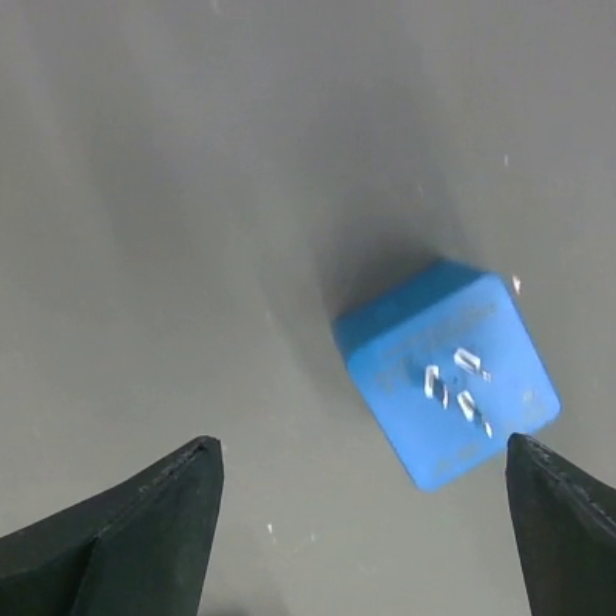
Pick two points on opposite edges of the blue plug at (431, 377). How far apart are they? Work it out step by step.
Physical size ≈ 5.9 cm
Edge pixels: (372, 411), (524, 326)
Size in the image = √((524 - 372)² + (411 - 326)²) = 174 px
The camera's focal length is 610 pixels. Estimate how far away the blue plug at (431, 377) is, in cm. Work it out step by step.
Distance = focal length · physical size / size in the image = 610 · 5.9 / 174 = 20.7 cm
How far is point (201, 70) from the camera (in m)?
0.21
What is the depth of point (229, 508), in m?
0.27
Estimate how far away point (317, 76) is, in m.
0.22
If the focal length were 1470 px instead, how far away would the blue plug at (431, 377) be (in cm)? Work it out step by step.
Distance = focal length · physical size / size in the image = 1470 · 5.9 / 174 = 49.8 cm
